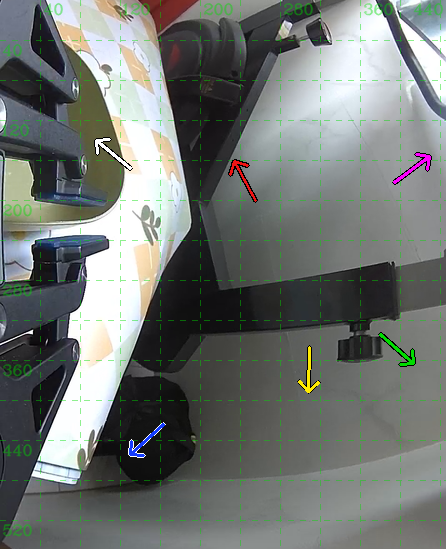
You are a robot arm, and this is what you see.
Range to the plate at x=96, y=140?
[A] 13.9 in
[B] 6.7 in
[B]
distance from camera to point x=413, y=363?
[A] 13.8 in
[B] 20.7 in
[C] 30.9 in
[B]
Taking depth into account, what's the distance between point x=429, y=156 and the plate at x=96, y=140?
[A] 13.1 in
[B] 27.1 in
[B]
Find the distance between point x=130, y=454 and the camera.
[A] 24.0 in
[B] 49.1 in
[A]
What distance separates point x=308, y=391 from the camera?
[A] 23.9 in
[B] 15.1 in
[A]
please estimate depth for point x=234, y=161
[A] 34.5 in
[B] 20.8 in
[A]
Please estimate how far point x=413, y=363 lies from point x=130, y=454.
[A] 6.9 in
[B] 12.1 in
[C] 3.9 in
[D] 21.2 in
[D]
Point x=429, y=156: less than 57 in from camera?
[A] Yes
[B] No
[A]
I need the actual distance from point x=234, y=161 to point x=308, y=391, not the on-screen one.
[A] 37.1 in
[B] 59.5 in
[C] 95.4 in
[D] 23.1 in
[D]
